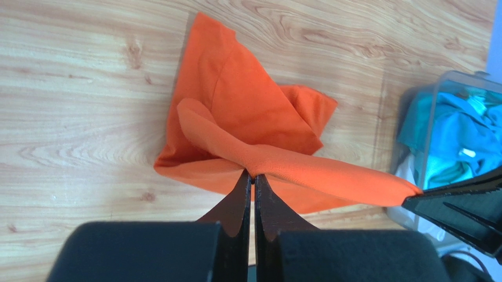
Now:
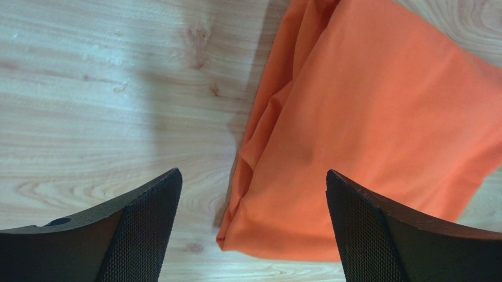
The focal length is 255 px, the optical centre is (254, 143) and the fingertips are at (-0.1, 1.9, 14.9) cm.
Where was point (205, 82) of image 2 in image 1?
[142, 76]
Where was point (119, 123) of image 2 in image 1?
[91, 103]
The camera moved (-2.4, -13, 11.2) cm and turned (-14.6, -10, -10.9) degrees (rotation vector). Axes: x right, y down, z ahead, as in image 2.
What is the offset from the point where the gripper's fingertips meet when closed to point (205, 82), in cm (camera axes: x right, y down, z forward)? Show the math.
In image 1: (142, 76)
Lens distortion: small
Corrected for the turn = (142, 76) rotated by (14.6, 10, 10.9) degrees = (204, -11)
Shift in y = -11 - 82 = -93 px
Pixels from centre = -11 - 143 = -154 px
Depth = (focal length × move down - pixels from centre × move ahead) / shift = (255 × (-13) - (-154) × 11.2) / (-93) = (-3315 - (-1724.8)) / (-93) = -1590.2 / (-93) = 17.1 cm
Right of the camera = (x - centre x) × depth / focal length = (205 - 254) × 17.1 / 255 = -3.3 cm
Down from the camera = (y - centre y) × depth / focal length = (82 - 143) × 17.1 / 255 = -4.1 cm
Offset = (right, down, depth) - fingertips = (-3.3, -4.1, 17.1) - (-0.1, 1.9, 14.9) = (-3.2, -6.0, 2.2) cm
Between the fingers? no
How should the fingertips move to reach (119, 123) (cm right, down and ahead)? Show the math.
In image 1: (91, 103)
Lens distortion: small
Corrected for the turn = (91, 103) rotated by (14.6, 10, 10.9) degrees = (153, 12)
Shift in y = 12 - 123 = -111 px
Pixels from centre = 12 - 143 = -131 px
Depth = (focal length × move down - pixels from centre × move ahead) / shift = (255 × (-13) - (-131) × 11.2) / (-111) = (-3315 - (-1467.2)) / (-111) = -1847.8 / (-111) = 16.6 cm
Right of the camera = (x - centre x) × depth / focal length = (119 - 254) × 16.6 / 255 = -8.8 cm
Down from the camera = (y - centre y) × depth / focal length = (123 - 143) × 16.6 / 255 = -1.3 cm
Offset = (right, down, depth) - fingertips = (-8.8, -1.3, 16.6) - (-0.1, 1.9, 14.9) = (-8.7, -3.2, 1.7) cm
Between the fingers? no
